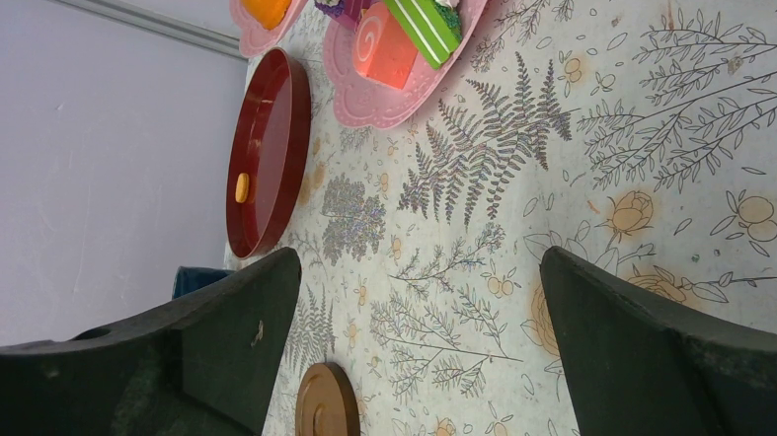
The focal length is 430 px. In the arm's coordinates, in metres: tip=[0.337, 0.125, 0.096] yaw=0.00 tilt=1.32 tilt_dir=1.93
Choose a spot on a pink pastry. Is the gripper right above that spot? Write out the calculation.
Pink pastry: at (385, 50)
Going straight down, the gripper lands at: (577, 271)
Error right in the picture ≈ -0.122 m
Error up in the picture ≈ 0.174 m
Picture right, in the arm's axes = (cos(yaw), sin(yaw)) = (cos(0.00), sin(0.00)) = (1.000, 0.000)
Picture up, in the arm's axes = (-sin(yaw), cos(yaw)) = (0.000, 1.000)
Move = error right × picture right + error up × picture up = -0.122 × (1.000, 0.000) + 0.174 × (0.000, 1.000) = (-0.122, 0.174) m
Target = tip + move = (0.337, 0.125) + (-0.122, 0.174) = (0.215, 0.299) m
Length of the move = √((-0.122)² + 0.174²) = 0.213 m
Lined up (within 0.02 m)? 0.213 ≥ 0.02, so no
